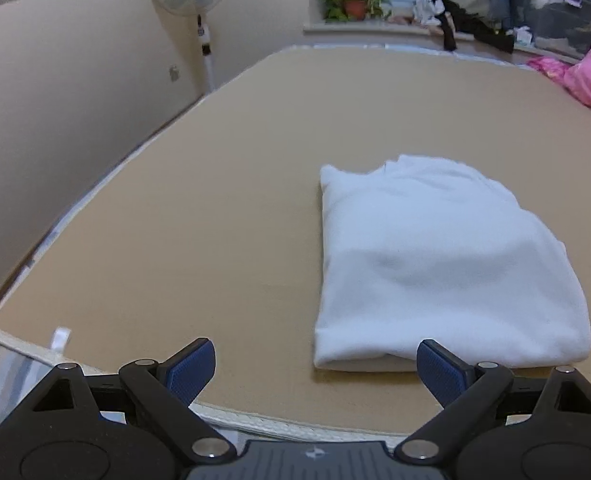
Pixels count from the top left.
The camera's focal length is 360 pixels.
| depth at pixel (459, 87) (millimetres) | 919 |
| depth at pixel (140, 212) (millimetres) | 514 |
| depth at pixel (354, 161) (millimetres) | 572 |
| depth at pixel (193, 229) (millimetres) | 465 |
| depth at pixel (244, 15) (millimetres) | 1887 |
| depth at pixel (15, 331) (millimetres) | 344 |
